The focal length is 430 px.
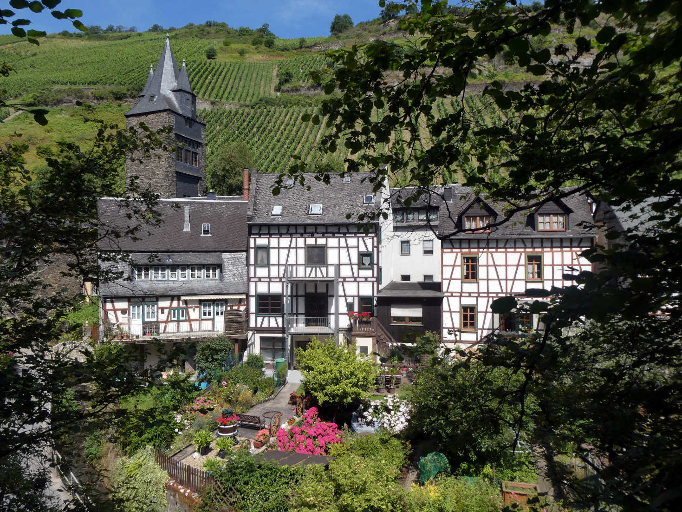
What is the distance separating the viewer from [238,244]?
21703 mm

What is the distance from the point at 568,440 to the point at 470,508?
5.86 meters

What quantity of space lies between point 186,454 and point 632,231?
497 inches

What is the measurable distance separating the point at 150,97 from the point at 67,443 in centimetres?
3552

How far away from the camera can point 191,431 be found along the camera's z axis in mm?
12586

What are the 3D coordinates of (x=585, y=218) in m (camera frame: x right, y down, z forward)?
(10.98, -1.68, 19.48)

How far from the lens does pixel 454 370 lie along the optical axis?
2408 mm

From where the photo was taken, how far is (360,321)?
19609 millimetres

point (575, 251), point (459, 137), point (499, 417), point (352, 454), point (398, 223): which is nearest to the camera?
point (499, 417)

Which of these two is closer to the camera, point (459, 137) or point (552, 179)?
point (552, 179)

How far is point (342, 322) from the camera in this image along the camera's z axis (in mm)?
20391

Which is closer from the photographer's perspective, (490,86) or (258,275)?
(490,86)

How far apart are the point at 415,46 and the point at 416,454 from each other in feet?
33.1

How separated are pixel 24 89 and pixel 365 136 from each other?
92152 mm

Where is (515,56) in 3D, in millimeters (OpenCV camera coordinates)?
(1010, -1154, 2514)

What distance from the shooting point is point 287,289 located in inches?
796

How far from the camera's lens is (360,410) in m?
13.2

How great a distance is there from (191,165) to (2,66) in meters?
31.8

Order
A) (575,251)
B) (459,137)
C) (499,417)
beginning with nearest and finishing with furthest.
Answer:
(499,417)
(459,137)
(575,251)

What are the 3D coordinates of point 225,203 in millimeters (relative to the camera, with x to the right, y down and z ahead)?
(-6127, -2768, 23016)

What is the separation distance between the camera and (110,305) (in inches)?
767

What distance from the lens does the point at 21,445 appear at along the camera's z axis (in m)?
3.44

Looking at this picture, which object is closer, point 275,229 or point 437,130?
point 437,130
